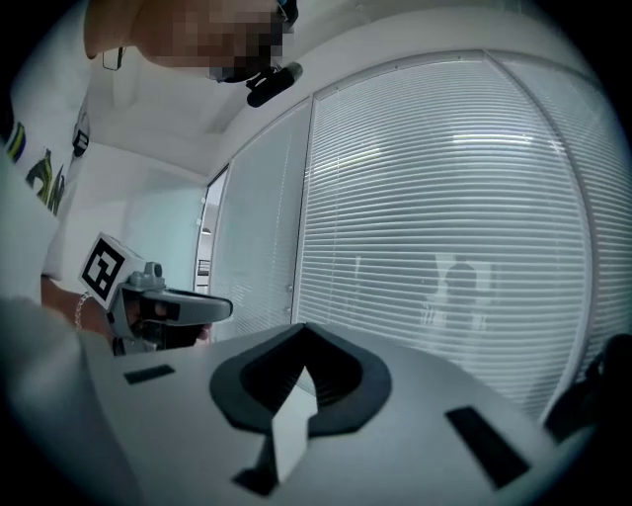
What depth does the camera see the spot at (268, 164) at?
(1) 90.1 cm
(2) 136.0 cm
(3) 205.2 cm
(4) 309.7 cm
(1) 90.1 cm
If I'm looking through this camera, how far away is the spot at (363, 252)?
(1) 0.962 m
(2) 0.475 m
(2) 0.475 m
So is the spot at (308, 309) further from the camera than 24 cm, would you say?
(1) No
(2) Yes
(2) Yes
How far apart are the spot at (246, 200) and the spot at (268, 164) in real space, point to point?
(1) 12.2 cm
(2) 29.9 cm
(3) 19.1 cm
(2) 29.9 cm
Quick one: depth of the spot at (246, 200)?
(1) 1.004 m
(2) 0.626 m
(1) 1.004 m
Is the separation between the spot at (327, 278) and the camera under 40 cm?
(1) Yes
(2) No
(2) No
